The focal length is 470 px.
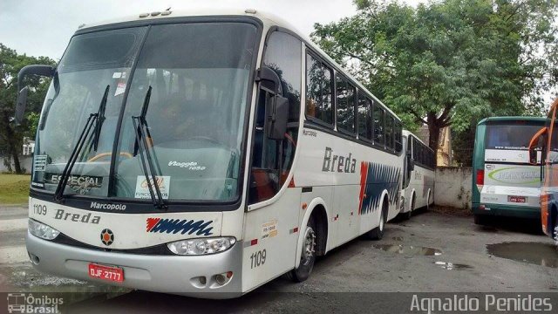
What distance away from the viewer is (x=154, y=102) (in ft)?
14.4

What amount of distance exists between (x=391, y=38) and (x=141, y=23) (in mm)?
16373

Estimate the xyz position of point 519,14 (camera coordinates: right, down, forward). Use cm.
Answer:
(1054, -626, 2053)

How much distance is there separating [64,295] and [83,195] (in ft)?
5.11

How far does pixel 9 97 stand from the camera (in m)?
41.9

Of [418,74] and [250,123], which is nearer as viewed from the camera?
[250,123]

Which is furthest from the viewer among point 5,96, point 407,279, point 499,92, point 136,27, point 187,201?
point 5,96

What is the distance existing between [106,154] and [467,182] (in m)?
20.4

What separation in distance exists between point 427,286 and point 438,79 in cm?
1296

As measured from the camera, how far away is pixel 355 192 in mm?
8133

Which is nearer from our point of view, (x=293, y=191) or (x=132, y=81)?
(x=132, y=81)

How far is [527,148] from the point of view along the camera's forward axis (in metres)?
12.4

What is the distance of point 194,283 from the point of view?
157 inches

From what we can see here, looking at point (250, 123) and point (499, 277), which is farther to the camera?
point (499, 277)

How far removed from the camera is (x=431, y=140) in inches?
904

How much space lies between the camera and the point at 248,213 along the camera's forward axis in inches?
168

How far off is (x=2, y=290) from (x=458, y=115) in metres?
16.2

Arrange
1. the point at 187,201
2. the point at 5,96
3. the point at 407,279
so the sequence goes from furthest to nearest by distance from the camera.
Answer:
the point at 5,96 → the point at 407,279 → the point at 187,201

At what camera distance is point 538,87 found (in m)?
20.6

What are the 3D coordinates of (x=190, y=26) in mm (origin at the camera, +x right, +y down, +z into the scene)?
(-883, -1300, 4664)

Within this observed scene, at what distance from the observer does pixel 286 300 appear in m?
5.29

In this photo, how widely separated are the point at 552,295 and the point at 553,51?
57.0 feet

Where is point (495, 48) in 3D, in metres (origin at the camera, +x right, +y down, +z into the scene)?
(8.65, -4.33, 18.67)
